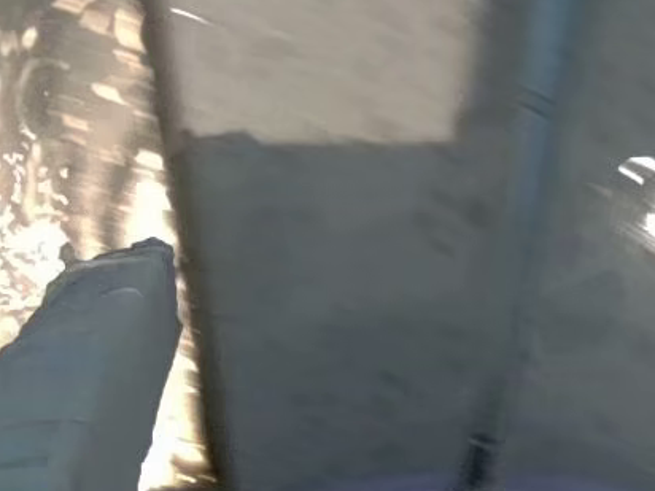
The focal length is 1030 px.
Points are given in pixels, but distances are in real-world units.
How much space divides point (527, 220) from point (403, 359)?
3.3 cm

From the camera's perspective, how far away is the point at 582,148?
17.8 cm

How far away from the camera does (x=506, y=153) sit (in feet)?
0.584

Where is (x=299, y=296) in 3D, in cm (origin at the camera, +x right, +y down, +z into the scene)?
(-0.5, 0.9, 18.1)

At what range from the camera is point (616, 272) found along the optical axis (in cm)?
18.0

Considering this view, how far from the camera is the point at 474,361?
180 mm

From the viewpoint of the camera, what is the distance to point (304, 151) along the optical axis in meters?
0.180

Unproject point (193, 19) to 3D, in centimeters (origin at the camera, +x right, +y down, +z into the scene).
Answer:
(-2.2, -3.8, 18.0)

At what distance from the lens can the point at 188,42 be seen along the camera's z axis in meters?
0.181

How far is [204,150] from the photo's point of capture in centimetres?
18.2

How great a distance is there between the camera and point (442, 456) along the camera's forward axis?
0.592 feet

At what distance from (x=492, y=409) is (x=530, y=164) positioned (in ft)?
0.143

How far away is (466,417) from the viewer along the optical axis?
0.180 metres

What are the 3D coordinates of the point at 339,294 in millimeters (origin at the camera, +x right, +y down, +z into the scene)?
(2, 9, 181)

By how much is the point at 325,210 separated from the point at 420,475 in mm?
50
